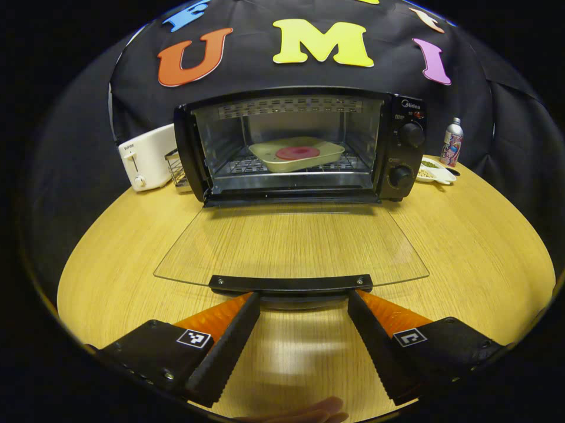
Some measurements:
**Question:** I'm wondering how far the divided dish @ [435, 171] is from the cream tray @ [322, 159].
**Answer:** 28.1 cm

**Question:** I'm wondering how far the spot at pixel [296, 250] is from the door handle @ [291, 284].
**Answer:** 7.1 cm

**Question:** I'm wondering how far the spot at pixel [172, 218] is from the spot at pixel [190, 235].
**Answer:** 7.7 cm

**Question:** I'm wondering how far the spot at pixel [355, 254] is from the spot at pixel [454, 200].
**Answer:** 27.0 cm

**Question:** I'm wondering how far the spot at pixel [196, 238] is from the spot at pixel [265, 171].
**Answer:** 15.6 cm

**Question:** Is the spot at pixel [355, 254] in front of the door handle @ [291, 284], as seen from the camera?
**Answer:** No

